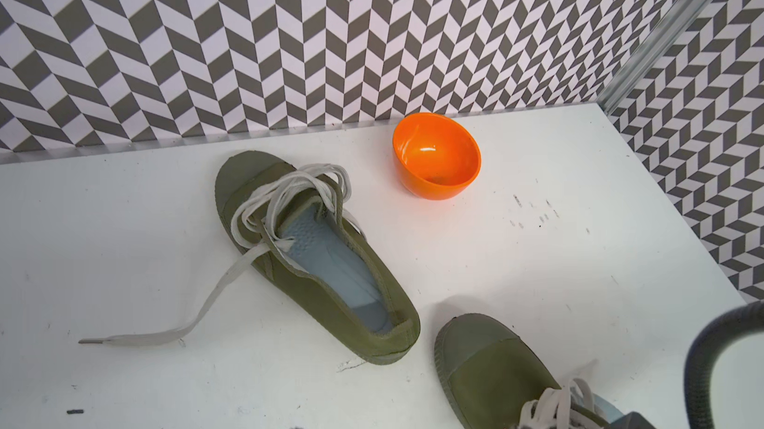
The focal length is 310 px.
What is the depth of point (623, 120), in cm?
65.0
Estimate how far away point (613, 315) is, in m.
0.407
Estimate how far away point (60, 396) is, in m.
0.246
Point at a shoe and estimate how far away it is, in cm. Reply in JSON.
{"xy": [504, 390], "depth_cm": 28.0}
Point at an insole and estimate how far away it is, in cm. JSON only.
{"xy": [320, 253], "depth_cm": 29.0}
